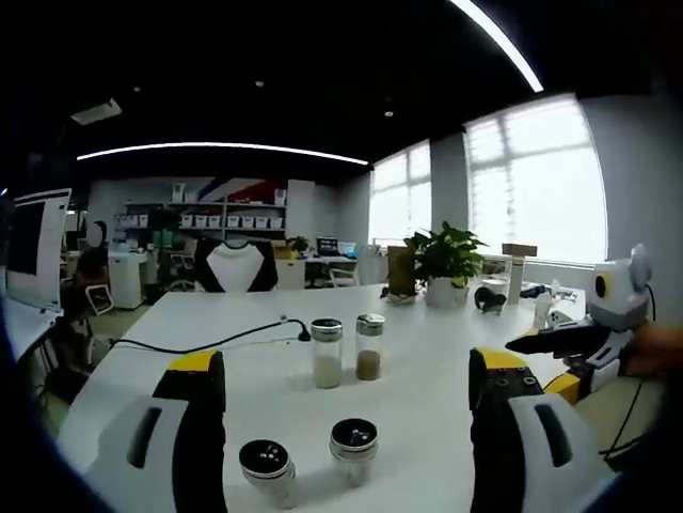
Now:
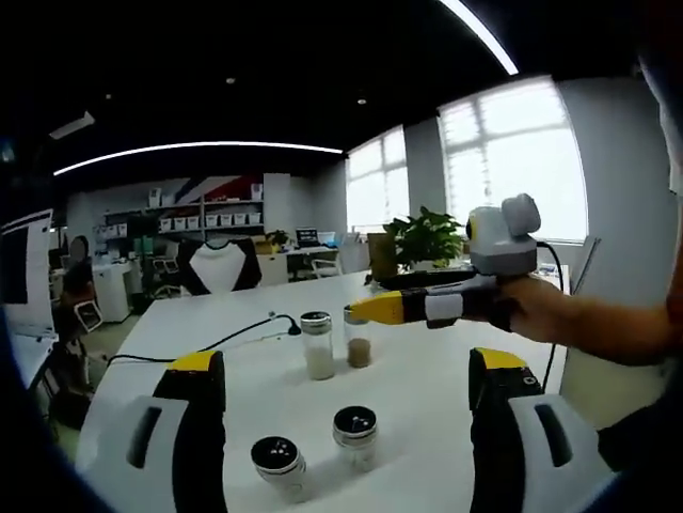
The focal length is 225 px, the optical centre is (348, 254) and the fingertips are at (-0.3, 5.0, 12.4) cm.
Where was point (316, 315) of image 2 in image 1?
[328, 323]
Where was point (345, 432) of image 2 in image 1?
[342, 444]
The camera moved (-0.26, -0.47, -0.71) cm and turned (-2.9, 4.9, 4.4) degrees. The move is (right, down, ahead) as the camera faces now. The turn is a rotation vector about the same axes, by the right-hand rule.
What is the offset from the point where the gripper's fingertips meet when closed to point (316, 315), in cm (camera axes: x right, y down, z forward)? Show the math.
Match in image 1: (328, 323)
Lens distortion: small
With the camera's turn undone = (328, 323) rotated by (2.9, -4.9, -4.4) degrees = (314, 313)
Disparity in x = 314 − 316 = -2 px, too small to triangulate
Estimated depth ≈ 38.2 cm
Right of the camera ≈ -5.6 cm
Down from the camera ≈ 10.8 cm
From the fingertips = (right, down, depth) − fingertips = (-5.6, 10.8, 38.2) − (-0.3, 5.0, 12.4) = (-5.3, 5.8, 25.8) cm
Is that point where the fingertips would close? no
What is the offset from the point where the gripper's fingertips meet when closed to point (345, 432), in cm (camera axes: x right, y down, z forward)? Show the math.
Match in image 1: (342, 444)
Lens distortion: too large to triangulate
Estimated depth ≈ 16.0 cm
Right of the camera ≈ -0.3 cm
Down from the camera ≈ 16.4 cm
From the fingertips = (right, down, depth) − fingertips = (-0.3, 16.4, 16.0) − (-0.3, 5.0, 12.4) = (0.0, 11.4, 3.6) cm
Is that point where the fingertips would close? no
